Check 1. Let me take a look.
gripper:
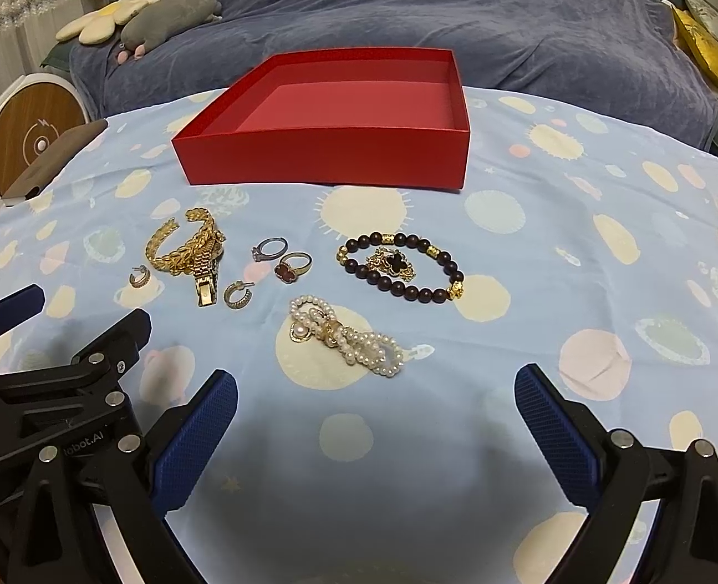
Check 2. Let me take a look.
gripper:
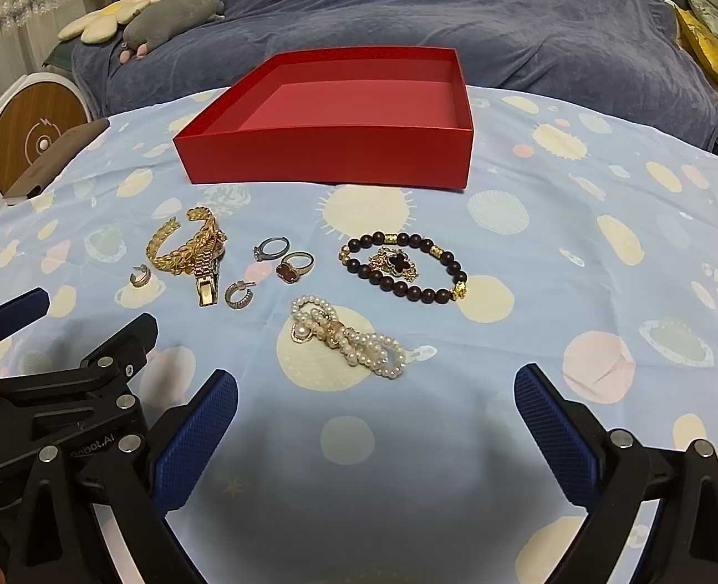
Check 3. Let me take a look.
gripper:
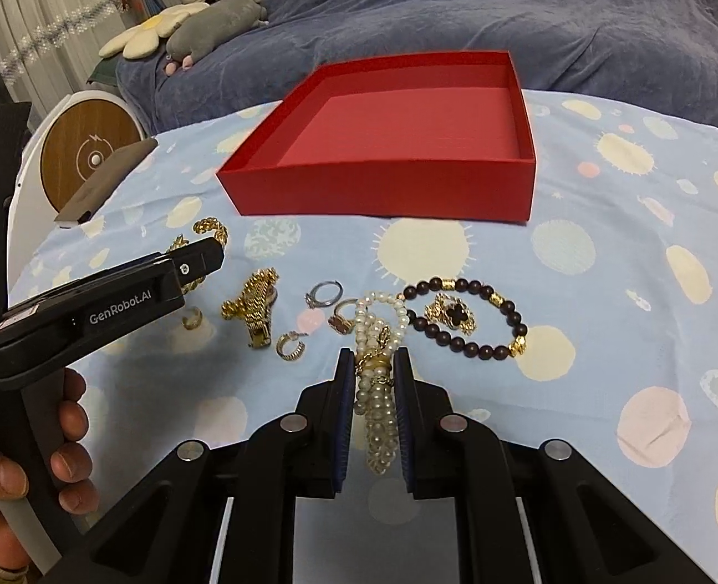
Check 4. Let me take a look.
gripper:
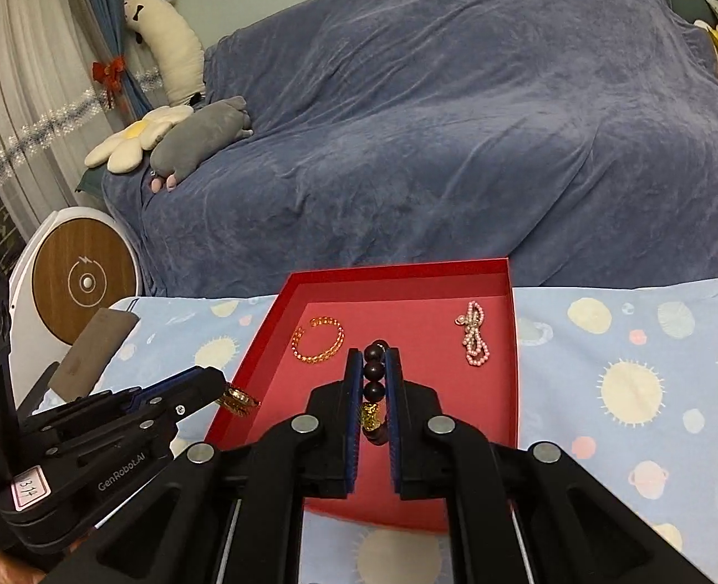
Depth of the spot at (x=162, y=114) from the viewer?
Approximately 111.9 centimetres.
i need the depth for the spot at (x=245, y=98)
It's 122.4 centimetres away.
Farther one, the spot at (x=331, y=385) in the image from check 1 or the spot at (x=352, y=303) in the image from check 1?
The spot at (x=352, y=303) in the image from check 1 is further.
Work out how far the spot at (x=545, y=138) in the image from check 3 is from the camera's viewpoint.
Roughly 26.2 centimetres from the viewpoint.
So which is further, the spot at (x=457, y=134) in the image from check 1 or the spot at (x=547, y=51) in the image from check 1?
The spot at (x=547, y=51) in the image from check 1, I'd say.
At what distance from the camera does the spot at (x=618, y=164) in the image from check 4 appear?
It's 53.0 centimetres away.
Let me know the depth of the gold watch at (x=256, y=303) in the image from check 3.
Somewhere near 21.7 centimetres.
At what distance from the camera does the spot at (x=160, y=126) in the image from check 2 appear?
About 37.5 centimetres.
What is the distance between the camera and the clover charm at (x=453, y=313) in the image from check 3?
18.3 centimetres or so.
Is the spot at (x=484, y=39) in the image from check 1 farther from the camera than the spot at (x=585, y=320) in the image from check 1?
Yep
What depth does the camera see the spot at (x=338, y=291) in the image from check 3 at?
Somewhere near 21.7 centimetres.
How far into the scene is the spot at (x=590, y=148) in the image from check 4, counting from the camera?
It's roughly 55.4 centimetres from the lens.
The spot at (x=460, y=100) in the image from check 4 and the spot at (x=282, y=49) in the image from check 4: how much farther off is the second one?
Approximately 30.7 centimetres.
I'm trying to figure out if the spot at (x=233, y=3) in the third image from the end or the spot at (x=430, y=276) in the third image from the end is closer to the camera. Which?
The spot at (x=430, y=276) in the third image from the end, by the look of it.
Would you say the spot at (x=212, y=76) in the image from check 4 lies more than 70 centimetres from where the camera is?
Yep
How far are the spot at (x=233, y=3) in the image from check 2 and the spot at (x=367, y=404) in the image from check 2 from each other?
Roughly 156.4 centimetres in a straight line.
